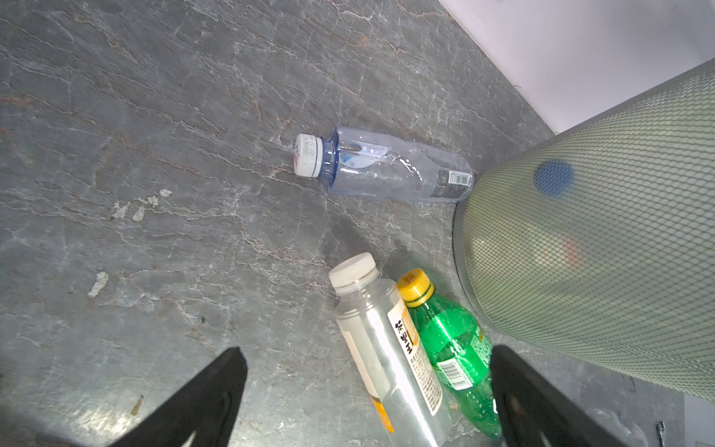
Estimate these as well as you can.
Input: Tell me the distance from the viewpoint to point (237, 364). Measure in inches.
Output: 3.7 inches
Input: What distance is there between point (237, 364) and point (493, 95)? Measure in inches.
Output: 17.8 inches
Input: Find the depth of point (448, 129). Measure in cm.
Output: 33.5 centimetres
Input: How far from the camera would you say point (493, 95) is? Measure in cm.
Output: 39.0 centimetres
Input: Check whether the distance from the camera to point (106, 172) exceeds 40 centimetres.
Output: nope
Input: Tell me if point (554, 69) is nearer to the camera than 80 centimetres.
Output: yep
